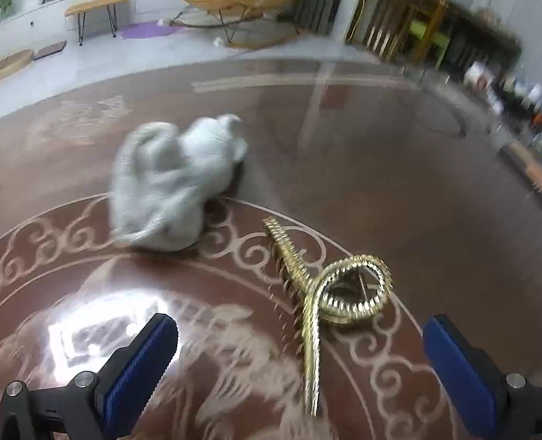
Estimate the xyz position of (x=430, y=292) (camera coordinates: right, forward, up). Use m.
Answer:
(0.112, 0.180, -0.051)

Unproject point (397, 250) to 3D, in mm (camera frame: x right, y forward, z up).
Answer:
(92, 199, -22)

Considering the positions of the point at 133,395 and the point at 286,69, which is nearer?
the point at 133,395

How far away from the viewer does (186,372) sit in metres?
0.13

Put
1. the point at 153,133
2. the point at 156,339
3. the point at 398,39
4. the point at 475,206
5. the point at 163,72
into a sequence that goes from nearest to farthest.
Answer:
the point at 156,339, the point at 153,133, the point at 475,206, the point at 163,72, the point at 398,39

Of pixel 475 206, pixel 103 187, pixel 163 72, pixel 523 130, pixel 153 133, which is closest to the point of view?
pixel 153 133

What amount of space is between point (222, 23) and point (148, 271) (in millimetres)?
2194

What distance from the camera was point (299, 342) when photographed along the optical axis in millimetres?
143

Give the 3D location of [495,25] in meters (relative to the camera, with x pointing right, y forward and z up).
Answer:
(1.645, 1.347, 1.523)

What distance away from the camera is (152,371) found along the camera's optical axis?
8.5cm

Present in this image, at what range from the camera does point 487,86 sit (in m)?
0.56

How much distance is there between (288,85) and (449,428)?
36.6cm

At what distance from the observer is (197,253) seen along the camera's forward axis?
16.7cm

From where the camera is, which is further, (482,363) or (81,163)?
(81,163)

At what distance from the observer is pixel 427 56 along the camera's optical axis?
59.38 inches

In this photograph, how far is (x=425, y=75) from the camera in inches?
18.51

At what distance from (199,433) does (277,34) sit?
2252 mm

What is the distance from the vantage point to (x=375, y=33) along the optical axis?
168.5 cm

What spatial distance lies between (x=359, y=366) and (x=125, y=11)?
2.65 metres

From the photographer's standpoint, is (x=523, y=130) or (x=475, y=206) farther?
(x=523, y=130)

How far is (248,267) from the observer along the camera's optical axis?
166 millimetres

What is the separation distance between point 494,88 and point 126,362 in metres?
0.91

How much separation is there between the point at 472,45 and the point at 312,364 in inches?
114.37
